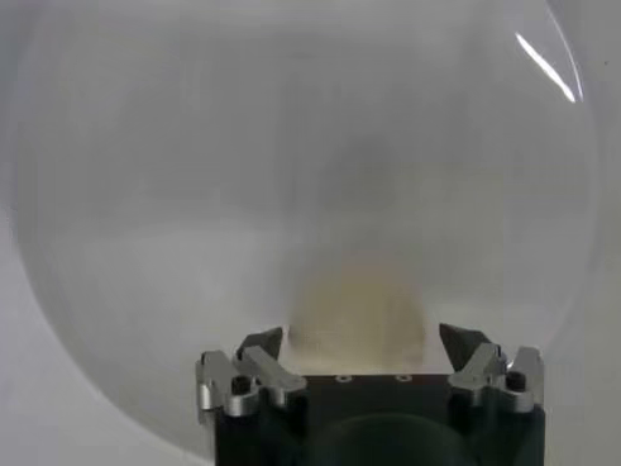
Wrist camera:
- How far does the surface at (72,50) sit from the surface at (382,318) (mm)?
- 209 mm
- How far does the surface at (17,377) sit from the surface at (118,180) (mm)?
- 119 mm
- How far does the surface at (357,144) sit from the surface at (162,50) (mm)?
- 111 mm
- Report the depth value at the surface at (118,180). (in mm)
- 220 mm
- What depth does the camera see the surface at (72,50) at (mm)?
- 201 mm
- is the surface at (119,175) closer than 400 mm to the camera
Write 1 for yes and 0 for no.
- 1
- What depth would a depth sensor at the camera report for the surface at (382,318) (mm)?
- 248 mm
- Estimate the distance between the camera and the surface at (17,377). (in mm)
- 231 mm
